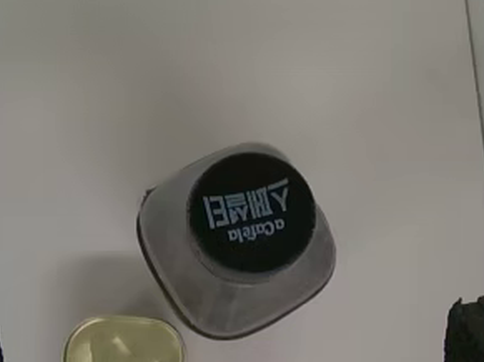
Width across the black cap at (253, 211), please. Round it.
=> 4 centimetres.
From the camera, how far is the black cap at (253, 211)?
[1] 6 centimetres [2] 11 centimetres [3] 20 centimetres
=> 3
